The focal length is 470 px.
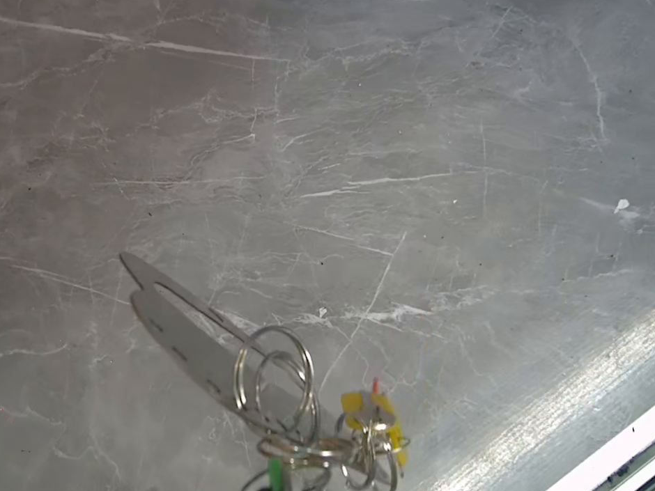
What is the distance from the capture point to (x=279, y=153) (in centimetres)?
40.0

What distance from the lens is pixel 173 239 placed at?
39.1cm

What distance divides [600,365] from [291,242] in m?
0.254

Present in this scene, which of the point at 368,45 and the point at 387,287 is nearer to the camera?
the point at 387,287

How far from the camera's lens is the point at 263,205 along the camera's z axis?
0.394 metres

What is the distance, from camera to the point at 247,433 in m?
0.370

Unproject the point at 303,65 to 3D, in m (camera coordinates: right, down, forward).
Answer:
(-0.023, -0.147, 0.410)

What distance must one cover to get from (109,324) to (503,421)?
324 millimetres

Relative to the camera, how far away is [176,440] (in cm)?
36.9

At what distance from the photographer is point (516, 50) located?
40.9 centimetres

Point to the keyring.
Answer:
(187,335)

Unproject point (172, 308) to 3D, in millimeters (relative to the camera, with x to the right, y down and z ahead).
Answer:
(-131, 49, 382)

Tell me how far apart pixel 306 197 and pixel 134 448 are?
9.36 inches

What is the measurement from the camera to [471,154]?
1.306 feet

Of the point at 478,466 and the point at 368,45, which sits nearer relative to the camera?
the point at 478,466

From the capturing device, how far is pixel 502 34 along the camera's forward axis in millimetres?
412

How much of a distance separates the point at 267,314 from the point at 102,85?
246mm
